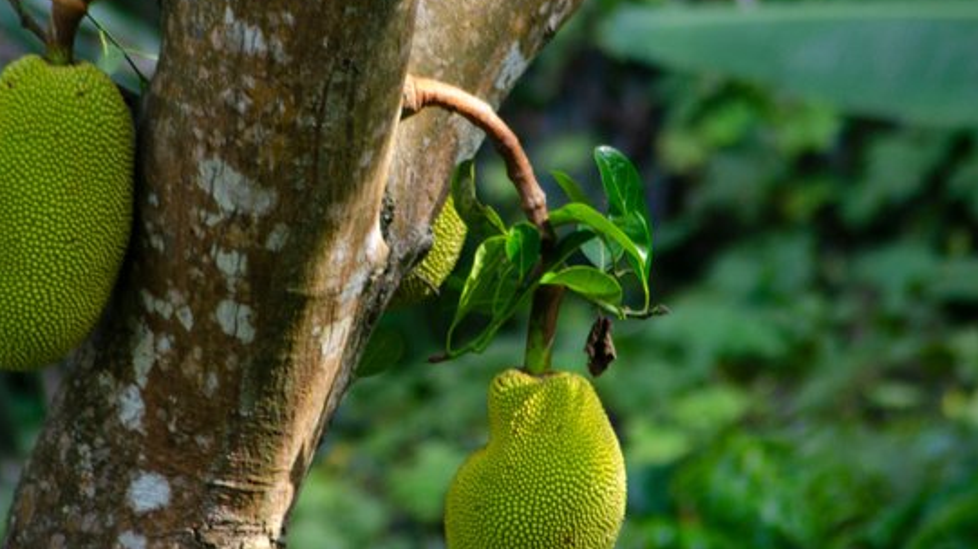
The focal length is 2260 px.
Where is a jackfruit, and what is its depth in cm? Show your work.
Position in the image: (42, 214)
Endpoints: (13, 369), (67, 65)
Apparent size = √((67 − 13)² + (369 − 65)²) = 309 px
True size ≈ 30.1 cm
Depth = focal length × true size ÷ apparent size = 2260 × 30.1 ÷ 309 = 220.1 cm
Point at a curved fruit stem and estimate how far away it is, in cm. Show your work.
Position in the image: (525, 190)
Endpoints: (452, 85), (550, 367)
Apparent size = √((550 − 452)² + (367 − 85)²) = 299 px
True size ≈ 31.3 cm
Depth = focal length × true size ÷ apparent size = 2260 × 31.3 ÷ 299 = 236.6 cm
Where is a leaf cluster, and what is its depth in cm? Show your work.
Position in the image: (555, 257)
Endpoints: (458, 297), (646, 212)
Apparent size = √((646 − 458)² + (297 − 212)²) = 206 px
True size ≈ 22.1 cm
Depth = focal length × true size ÷ apparent size = 2260 × 22.1 ÷ 206 = 242.5 cm
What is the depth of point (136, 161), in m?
2.18
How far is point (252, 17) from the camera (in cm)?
202.8
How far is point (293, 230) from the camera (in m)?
2.08
